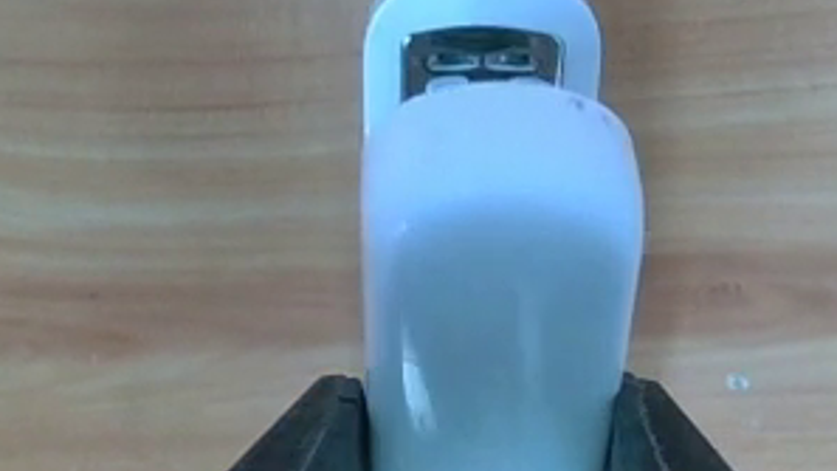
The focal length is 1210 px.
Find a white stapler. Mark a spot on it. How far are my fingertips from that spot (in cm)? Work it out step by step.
Where the fingertips would meet: at (432, 416), depth: about 14.9 cm
White stapler: at (494, 306), depth: about 12.0 cm
Forward = object depth - fingertip depth = 12.0 - 14.9 = -2.9 cm
Right of the fingertips: about 0.7 cm
Down from the fingertips: about -1.4 cm
Distance = sqrt(forward^2 + right^2 + down^2) = sqrt((-2.9)^2 + 0.7^2 + (-1.4)^2) = 3.3 cm
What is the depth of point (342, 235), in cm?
19.4
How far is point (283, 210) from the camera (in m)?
0.194
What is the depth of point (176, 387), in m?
0.210
